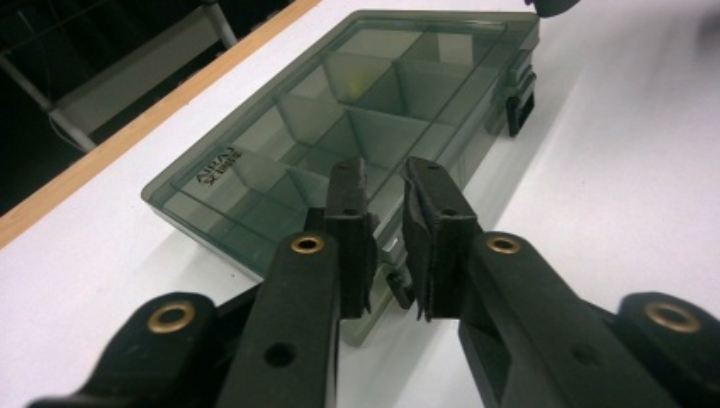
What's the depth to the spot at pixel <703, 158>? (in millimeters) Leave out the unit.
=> 170
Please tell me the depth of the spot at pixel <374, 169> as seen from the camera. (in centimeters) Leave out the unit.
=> 22.0
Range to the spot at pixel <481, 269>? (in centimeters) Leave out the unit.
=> 7.3
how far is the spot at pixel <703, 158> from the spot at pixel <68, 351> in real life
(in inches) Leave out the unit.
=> 13.1
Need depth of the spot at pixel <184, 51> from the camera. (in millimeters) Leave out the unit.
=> 1615
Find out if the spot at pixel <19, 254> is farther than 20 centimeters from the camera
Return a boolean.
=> True
